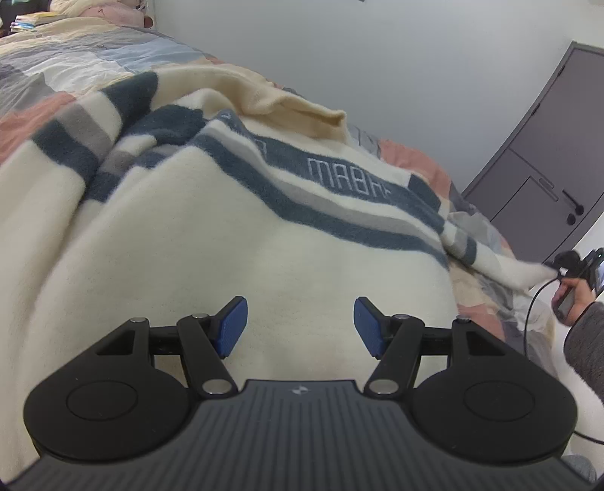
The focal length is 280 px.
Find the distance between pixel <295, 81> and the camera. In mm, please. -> Around 1440 mm.
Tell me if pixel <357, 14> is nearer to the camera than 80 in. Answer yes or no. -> Yes.
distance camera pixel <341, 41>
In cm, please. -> 127.6 cm or so.
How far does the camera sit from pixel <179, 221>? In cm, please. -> 17.2 cm.
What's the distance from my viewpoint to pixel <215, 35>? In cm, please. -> The camera is 128.9 cm from pixel <215, 35>.
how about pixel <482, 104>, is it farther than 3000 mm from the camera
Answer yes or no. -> No.
